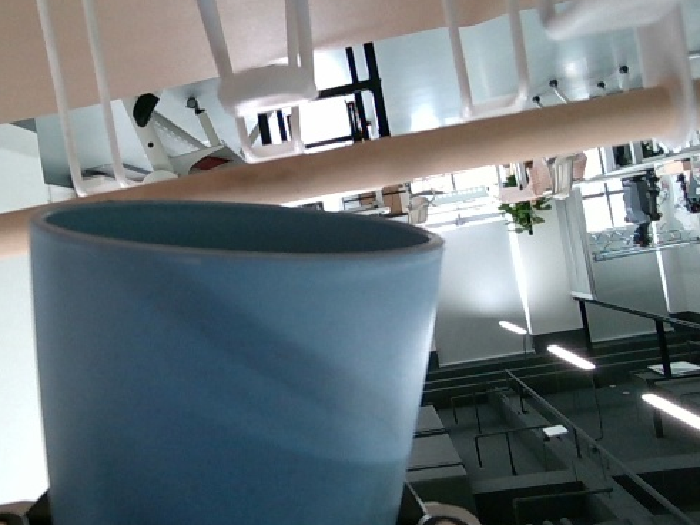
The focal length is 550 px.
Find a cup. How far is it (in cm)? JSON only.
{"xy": [235, 394], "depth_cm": 7.5}
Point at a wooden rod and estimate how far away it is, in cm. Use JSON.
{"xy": [284, 180], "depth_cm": 15.0}
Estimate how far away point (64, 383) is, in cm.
8.3
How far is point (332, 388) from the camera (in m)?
0.08
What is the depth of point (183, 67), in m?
0.50
